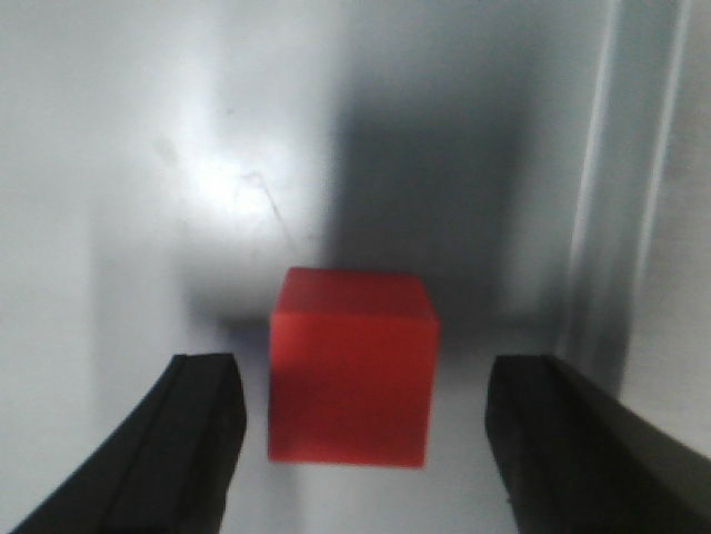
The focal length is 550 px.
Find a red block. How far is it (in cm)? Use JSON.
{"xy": [353, 334], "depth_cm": 11.5}
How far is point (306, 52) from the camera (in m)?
0.136
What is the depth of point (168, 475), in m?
0.079
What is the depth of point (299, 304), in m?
0.120
